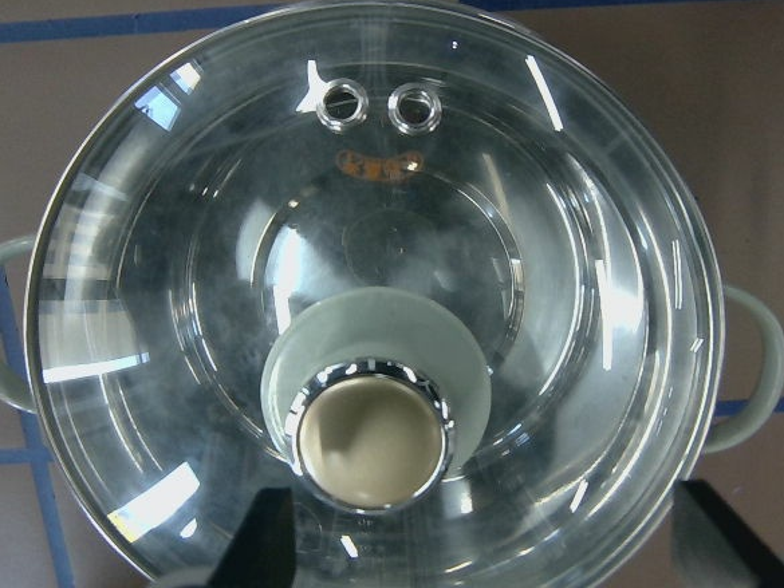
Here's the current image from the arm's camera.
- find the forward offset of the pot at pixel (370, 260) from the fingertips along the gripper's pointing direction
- approx. 139mm
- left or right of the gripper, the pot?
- left
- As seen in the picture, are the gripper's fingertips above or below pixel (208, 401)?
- below
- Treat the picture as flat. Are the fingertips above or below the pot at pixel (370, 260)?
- below
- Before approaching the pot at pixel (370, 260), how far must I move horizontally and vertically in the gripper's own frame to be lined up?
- 42mm to the left, 49mm up
